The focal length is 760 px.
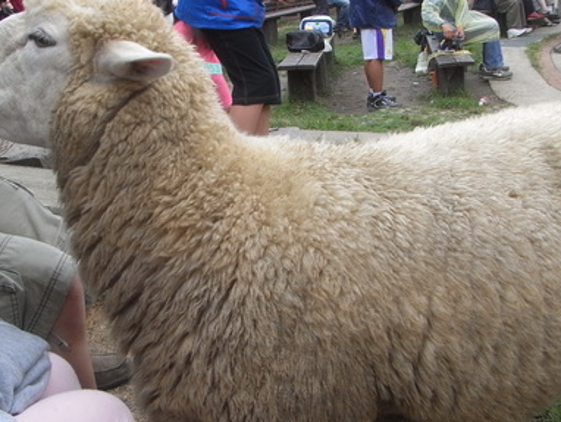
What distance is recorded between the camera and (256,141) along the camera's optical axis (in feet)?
6.93

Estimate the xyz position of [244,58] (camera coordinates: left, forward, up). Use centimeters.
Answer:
(18, 391, 78)

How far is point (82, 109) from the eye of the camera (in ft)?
6.31

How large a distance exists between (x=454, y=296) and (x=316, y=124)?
17.5ft

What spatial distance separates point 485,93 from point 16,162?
19.0ft

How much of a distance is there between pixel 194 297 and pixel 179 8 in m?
2.54

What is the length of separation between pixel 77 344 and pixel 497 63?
7.97 meters

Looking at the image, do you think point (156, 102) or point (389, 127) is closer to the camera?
point (156, 102)

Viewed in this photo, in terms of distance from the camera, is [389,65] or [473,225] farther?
[389,65]

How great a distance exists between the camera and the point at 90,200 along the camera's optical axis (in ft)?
6.44

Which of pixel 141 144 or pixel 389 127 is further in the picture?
pixel 389 127

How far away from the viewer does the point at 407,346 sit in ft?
5.95

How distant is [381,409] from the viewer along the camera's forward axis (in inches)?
76.7

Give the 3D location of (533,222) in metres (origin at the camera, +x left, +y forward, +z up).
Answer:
(-0.66, 1.94, -0.03)

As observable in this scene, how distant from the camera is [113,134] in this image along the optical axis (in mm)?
1907

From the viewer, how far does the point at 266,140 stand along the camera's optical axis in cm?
216

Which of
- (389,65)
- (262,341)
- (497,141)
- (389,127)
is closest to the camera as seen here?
(262,341)

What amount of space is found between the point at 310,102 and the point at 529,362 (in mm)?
6735

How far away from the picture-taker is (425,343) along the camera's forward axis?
6.01 feet

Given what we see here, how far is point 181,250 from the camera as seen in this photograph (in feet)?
6.06

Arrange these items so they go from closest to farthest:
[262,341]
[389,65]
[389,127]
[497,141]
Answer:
[262,341] → [497,141] → [389,127] → [389,65]

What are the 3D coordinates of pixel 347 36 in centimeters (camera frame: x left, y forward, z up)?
(-120, 1361, 313)

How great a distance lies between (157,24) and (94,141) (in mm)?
356
